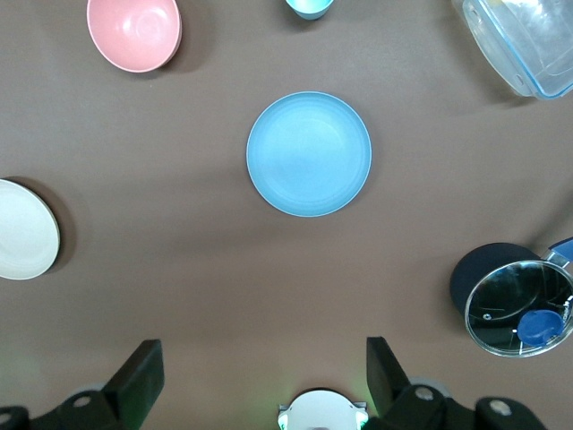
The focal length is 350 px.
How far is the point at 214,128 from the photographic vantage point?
57.1cm

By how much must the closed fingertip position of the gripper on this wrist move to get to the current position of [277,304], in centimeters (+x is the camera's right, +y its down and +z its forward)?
(-1.1, 10.5, 48.9)

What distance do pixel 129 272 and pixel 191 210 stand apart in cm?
18.4

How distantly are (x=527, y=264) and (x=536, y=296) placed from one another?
0.274 ft

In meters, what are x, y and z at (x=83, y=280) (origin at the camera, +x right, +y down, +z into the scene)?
(-0.402, 0.127, 0.675)

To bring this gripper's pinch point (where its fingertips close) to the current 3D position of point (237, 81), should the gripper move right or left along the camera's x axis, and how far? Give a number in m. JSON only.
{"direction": "left", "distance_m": 0.070}

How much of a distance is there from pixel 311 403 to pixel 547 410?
458mm

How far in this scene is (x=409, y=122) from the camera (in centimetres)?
54.0

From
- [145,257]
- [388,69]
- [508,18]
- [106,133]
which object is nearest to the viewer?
[508,18]

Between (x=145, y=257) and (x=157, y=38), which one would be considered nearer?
(x=157, y=38)

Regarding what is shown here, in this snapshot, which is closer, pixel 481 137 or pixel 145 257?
pixel 481 137

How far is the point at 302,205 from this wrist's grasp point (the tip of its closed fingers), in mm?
427

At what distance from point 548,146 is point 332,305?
436 millimetres

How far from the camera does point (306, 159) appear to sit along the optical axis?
56.9 centimetres

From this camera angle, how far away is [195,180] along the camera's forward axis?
0.60m

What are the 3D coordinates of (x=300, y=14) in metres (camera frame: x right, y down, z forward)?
(0.016, -0.284, 0.484)

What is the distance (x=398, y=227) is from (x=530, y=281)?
214 millimetres

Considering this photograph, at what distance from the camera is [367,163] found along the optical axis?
55.2cm

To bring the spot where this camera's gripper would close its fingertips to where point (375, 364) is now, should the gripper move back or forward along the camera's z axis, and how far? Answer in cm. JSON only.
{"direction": "back", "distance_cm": 3.1}

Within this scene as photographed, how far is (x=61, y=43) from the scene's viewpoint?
1.814ft

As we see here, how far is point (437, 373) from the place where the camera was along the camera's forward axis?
66.5 cm

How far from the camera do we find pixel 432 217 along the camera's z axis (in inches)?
22.80

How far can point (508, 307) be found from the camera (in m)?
0.55

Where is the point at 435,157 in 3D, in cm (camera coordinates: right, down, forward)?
(23.5, -9.5, 55.1)

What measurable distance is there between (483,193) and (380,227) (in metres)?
0.17

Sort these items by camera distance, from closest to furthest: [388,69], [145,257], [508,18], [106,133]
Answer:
[508,18] < [388,69] < [106,133] < [145,257]

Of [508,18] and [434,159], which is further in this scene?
[434,159]
